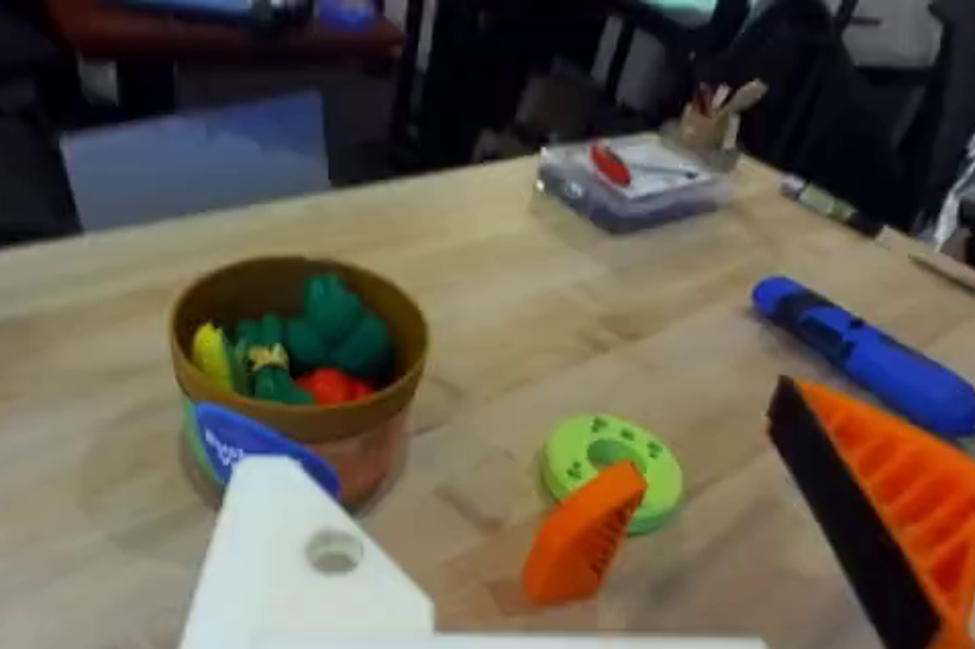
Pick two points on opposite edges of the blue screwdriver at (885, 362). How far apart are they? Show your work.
True span ≈ 4.3 cm
Edges: (869, 390), (898, 343)
Span in pixels = √((898 - 869)² + (390 - 343)²) = 55 px
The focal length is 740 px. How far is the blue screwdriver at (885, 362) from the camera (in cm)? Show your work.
Distance from the camera = focal length × true span / span in pixels = 740 × 4.3 / 55 = 57.9 cm
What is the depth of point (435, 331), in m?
0.58
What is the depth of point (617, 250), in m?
0.74
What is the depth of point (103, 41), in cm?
129.7
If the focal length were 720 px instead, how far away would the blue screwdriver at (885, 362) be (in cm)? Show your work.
Distance from the camera = focal length × true span / span in pixels = 720 × 4.3 / 55 = 56.3 cm
